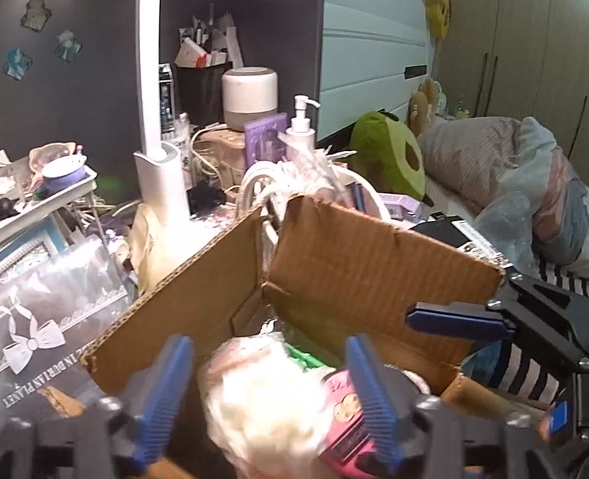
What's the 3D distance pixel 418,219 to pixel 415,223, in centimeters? 0.9
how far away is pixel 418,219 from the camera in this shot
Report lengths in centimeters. 45.1
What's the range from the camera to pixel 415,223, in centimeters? 44.9
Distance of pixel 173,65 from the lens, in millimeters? 483
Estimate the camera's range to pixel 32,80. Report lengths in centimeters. 29.7
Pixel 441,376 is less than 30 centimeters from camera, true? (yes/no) Yes
